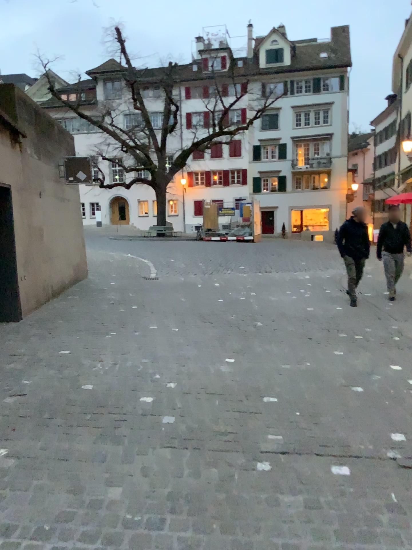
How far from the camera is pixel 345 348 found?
193 inches

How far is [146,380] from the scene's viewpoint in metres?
3.90

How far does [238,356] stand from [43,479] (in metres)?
2.53

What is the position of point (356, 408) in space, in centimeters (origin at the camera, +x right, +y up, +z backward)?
(112, -103, -337)

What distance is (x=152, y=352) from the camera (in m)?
4.71

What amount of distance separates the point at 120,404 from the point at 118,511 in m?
1.28

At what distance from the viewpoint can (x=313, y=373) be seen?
4.11 meters

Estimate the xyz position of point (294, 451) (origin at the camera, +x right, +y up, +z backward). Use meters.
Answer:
(0.53, -1.09, -2.71)

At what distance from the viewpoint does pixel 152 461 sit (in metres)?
2.56

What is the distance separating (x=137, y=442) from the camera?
2783 millimetres

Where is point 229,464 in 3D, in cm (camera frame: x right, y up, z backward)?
(14, -110, -256)

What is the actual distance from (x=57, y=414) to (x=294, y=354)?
2.46 metres

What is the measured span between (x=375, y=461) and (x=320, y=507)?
0.61 meters

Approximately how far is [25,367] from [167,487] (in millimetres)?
2403

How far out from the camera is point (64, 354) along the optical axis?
181 inches

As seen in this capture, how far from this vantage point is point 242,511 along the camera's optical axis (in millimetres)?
2139

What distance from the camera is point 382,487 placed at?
2342mm
